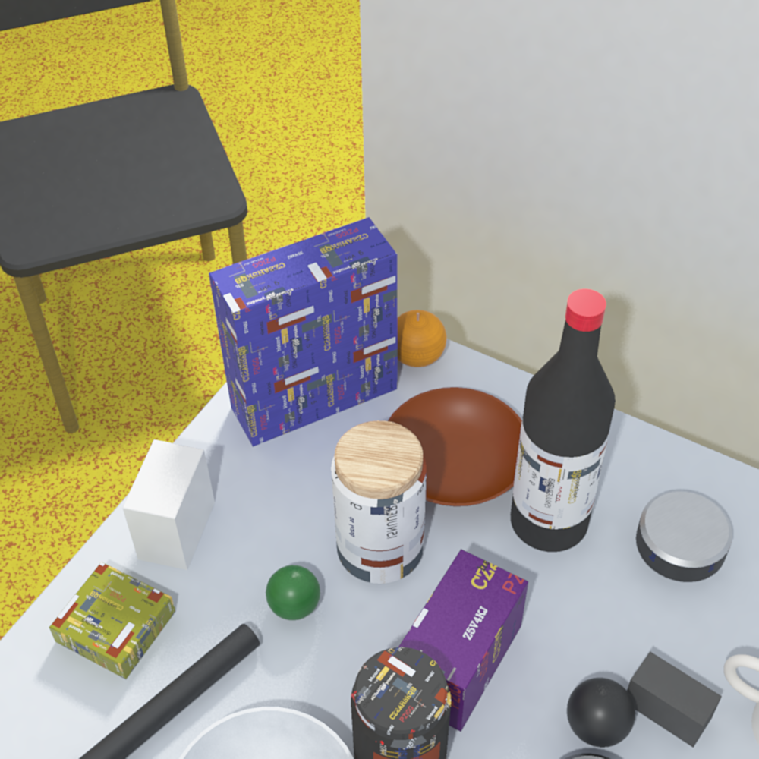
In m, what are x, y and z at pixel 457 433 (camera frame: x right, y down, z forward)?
(0.080, 0.056, 1.233)

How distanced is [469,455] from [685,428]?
1.128 ft

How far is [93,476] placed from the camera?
7.615 feet

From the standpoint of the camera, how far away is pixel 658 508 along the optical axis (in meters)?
1.134

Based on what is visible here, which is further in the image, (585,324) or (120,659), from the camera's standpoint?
(120,659)

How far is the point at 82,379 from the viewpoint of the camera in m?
2.481

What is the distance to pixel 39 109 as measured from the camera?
10.074ft

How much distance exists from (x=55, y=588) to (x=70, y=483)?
1220mm

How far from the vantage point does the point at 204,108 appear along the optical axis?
232.0 centimetres

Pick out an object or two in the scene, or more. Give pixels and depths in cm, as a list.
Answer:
- box (112, 619): 107.1 cm
- ball (600, 712): 98.3 cm

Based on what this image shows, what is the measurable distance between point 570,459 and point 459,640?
180 millimetres

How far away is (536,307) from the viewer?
1.418m

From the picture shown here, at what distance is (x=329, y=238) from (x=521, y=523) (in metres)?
0.324

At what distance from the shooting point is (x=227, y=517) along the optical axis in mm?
1175

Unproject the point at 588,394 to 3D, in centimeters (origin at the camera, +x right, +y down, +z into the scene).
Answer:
(17.2, 1.2, 99.0)

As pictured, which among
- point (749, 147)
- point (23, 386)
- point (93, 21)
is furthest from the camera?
point (93, 21)

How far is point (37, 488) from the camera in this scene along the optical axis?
230.4 centimetres

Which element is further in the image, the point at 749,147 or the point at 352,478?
the point at 749,147
